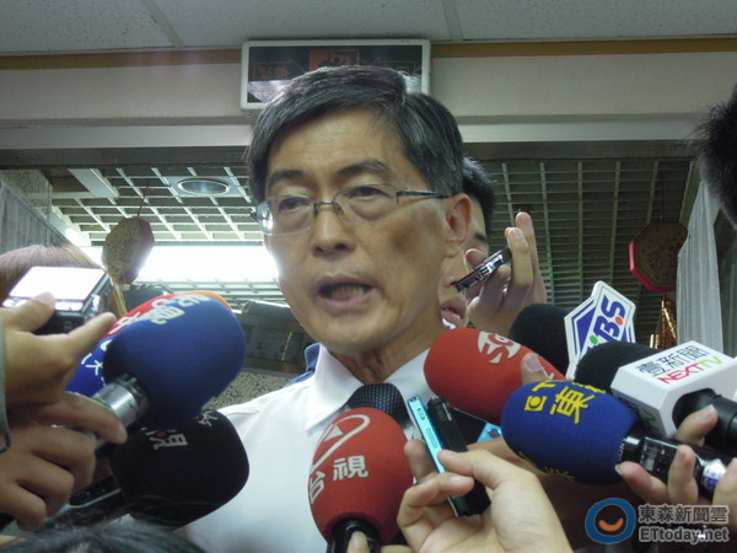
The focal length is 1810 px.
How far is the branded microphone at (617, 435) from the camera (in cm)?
135.1
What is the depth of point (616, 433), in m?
1.314
